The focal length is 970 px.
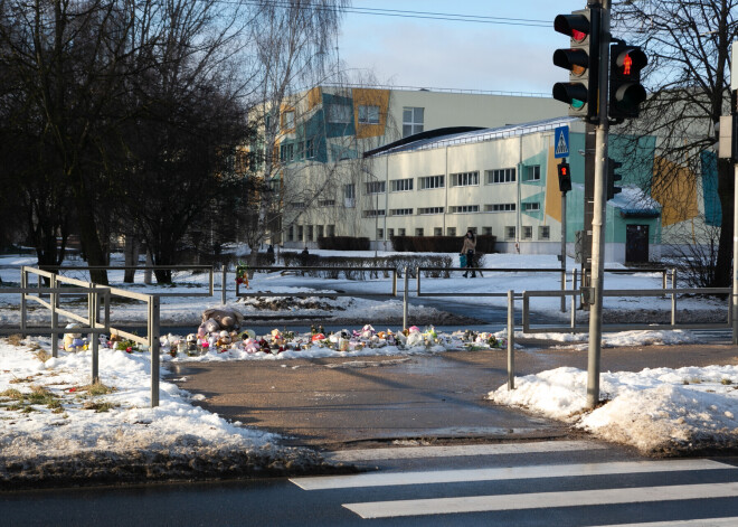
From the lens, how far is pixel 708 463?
7.17 meters

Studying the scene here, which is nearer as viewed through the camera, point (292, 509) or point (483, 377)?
point (292, 509)

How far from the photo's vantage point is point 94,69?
74.9ft

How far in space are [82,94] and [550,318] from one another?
11.9 metres

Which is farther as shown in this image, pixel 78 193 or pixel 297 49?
pixel 297 49

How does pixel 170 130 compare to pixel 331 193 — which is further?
pixel 331 193

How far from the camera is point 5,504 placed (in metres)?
5.74

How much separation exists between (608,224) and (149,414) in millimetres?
51779

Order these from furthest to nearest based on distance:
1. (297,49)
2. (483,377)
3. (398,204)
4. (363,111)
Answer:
(398,204)
(363,111)
(297,49)
(483,377)

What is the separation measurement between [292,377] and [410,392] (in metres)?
1.66

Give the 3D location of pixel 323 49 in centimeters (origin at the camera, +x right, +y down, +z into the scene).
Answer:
(-183, -864, 3916)

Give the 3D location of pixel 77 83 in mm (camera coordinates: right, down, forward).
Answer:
(-7017, -4337, 23328)

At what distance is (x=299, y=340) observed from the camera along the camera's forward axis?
46.4 ft

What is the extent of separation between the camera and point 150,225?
35.4m

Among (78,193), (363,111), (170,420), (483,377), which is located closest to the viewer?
(170,420)

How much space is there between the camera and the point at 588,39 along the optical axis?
8.69m

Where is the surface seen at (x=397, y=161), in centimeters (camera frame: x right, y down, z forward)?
(217, -776, 7381)

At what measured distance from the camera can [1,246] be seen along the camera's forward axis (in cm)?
3844

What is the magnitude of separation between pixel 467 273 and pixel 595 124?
30.9 m

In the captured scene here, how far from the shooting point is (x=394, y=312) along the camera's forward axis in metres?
22.7

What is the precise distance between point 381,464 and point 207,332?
7.94m

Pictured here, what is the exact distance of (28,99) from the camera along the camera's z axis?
21.6 meters

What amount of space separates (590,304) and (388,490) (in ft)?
11.7
